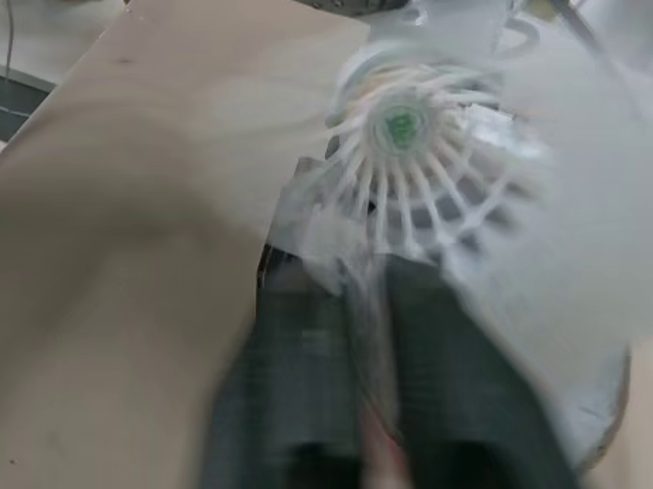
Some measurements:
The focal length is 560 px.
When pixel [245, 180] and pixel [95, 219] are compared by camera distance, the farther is pixel [245, 180].
